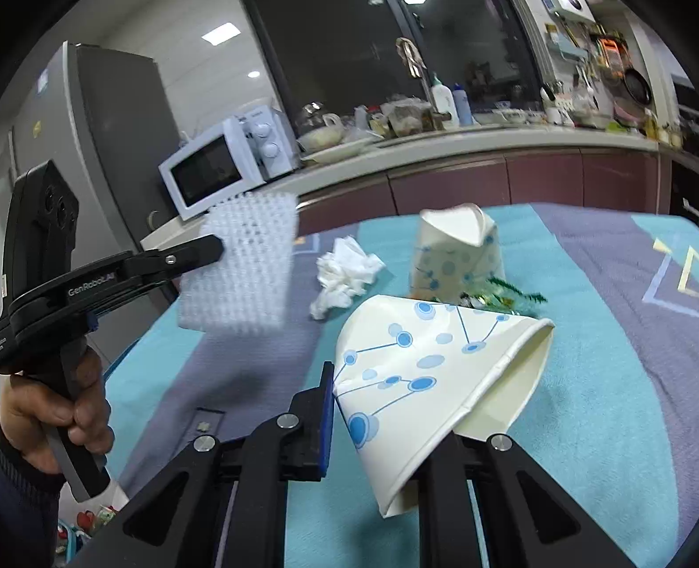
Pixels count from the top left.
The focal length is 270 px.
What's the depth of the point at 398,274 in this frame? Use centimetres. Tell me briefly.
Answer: The distance between the lens and the point at 398,274 is 27.6 centimetres.
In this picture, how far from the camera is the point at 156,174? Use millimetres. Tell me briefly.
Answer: In camera coordinates, the point at 156,174 has a depth of 825 millimetres.
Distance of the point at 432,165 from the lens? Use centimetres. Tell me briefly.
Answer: Seen from the camera, the point at 432,165 lies at a depth of 63.7 centimetres.
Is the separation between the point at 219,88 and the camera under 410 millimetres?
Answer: no
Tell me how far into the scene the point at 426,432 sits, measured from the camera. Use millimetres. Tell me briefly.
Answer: The range from the camera to the point at 426,432 is 64 millimetres.
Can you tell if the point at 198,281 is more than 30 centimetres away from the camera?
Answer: no
